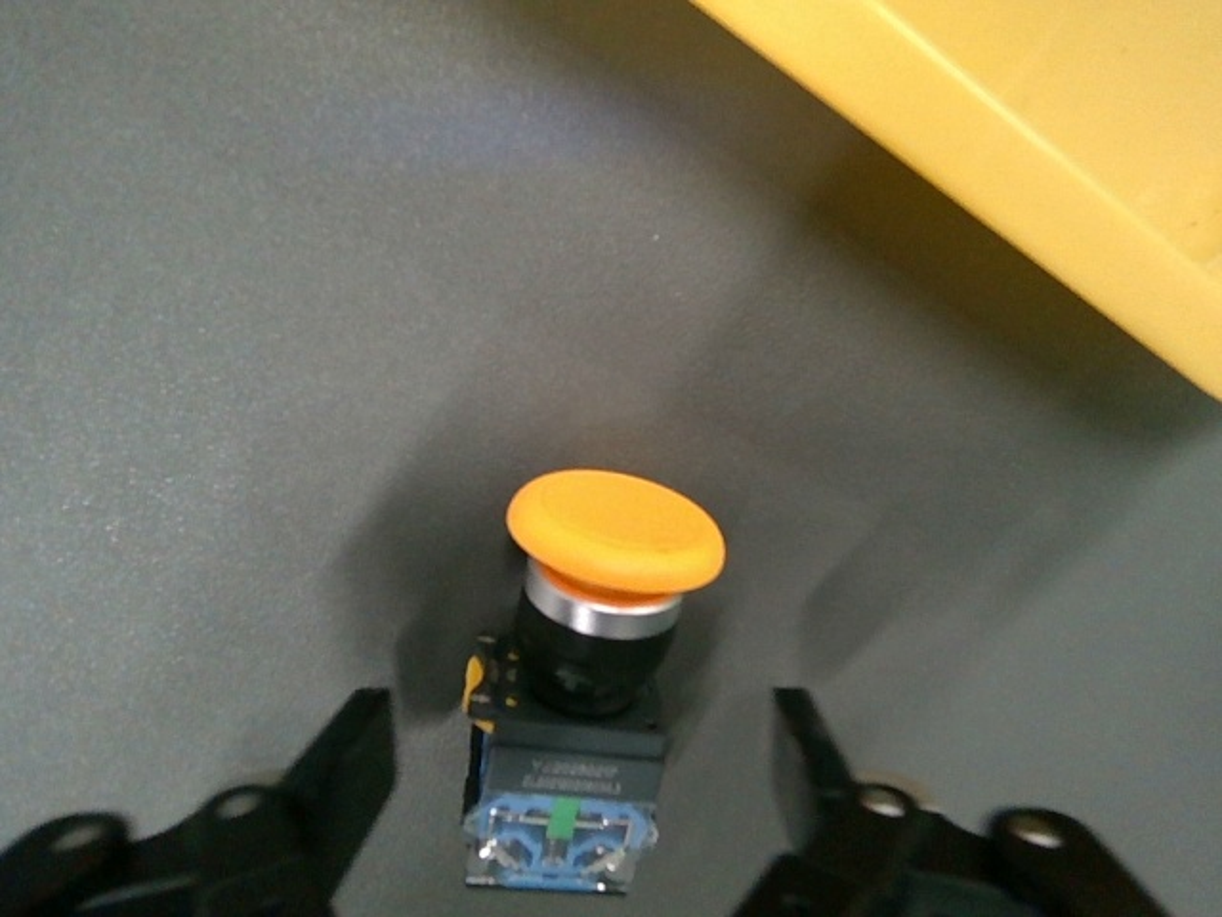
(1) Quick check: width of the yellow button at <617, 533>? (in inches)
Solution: 1.5
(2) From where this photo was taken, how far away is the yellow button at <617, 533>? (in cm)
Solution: 12.7
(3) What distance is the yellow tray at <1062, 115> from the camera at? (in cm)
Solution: 13.9
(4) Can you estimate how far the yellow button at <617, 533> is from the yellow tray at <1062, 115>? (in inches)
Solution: 4.5
